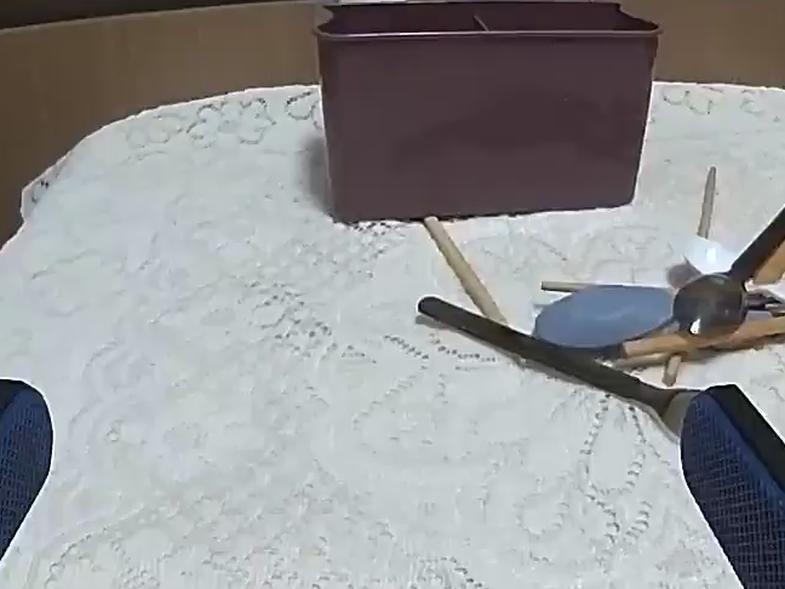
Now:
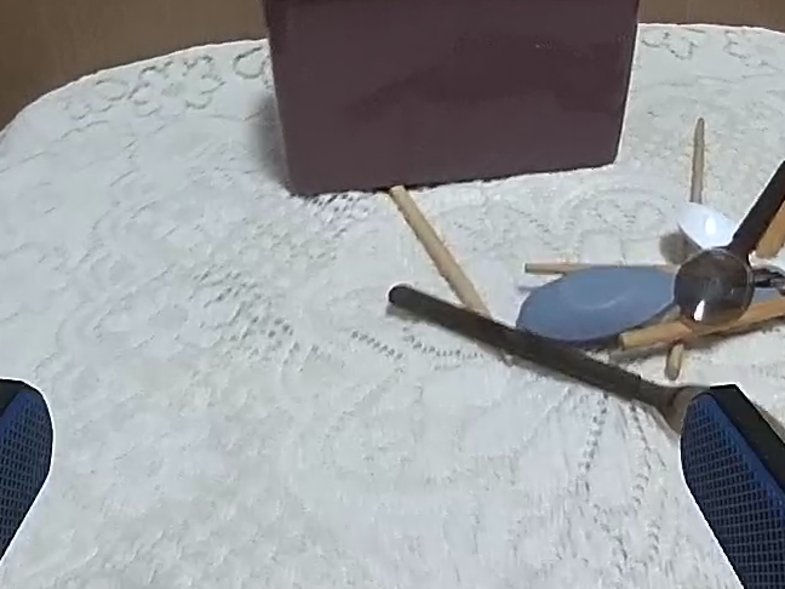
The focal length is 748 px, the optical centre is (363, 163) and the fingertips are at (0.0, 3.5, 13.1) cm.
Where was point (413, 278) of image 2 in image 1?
[441, 292]
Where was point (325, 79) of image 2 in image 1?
[370, 117]
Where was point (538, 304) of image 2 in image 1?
[551, 317]
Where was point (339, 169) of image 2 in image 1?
[379, 199]
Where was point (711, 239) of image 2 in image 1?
[711, 266]
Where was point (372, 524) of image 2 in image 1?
[393, 492]
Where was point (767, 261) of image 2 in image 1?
[762, 287]
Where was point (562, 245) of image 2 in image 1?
[578, 271]
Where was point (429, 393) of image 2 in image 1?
[450, 388]
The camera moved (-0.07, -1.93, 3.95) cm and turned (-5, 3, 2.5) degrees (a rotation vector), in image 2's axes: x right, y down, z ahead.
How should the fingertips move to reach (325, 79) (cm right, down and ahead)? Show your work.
Same point in image 1: (370, 117)
Lens distortion: small
Corrected for the turn = (370, 117) rotated by (5, -3, -2.5) degrees = (327, 51)
Disparity in y = 51 − 79 = -28 px
Pixels from centre = 51 − 163 = -112 px
Depth = (focal length × move down − pixels from centre × move ahead) ÷ disparity = (748 × (-1.93) − (-112) × 3.95) ÷ (-28) = (-1443.64 − (-442.4)) ÷ (-28) = -1001.24 ÷ (-28) = 35.8 cm
Right of the camera = (x − centre x) × depth ÷ focal length = (325 − 363) × 35.8 ÷ 748 = -1.8 cm
Down from the camera = (y − centre y) × depth ÷ focal length = (79 − 163) × 35.8 ÷ 748 = -4.0 cm
From the fingertips = (right, down, depth) − fingertips = (-1.8, -4.0, 35.8) − (0.0, 3.5, 13.1) = (-1.8, -7.5, 22.7) cm
Is that point where the fingertips would close? no
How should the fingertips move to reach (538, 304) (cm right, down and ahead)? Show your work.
Same point in image 1: (551, 317)
Lens distortion: small
Corrected for the turn = (551, 317) rotated by (5, -3, -2.5) degrees = (513, 241)
Disparity in y = 241 − 304 = -63 px
Pixels from centre = 241 − 163 = 78 px
Depth = (focal length × move down − pixels from centre × move ahead) ÷ disparity = (748 × (-1.93) − 78 × 3.95) ÷ (-63) = (-1443.64 − 308.1) ÷ (-63) = -1751.74 ÷ (-63) = 27.8 cm
Right of the camera ≈ 6.7 cm
Down from the camera ≈ 5.4 cm
From the fingertips = (right, down, depth) − fingertips = (6.7, 5.4, 27.8) − (0.0, 3.5, 13.1) = (6.7, 1.9, 14.7) cm
Is that point where the fingertips would close? no
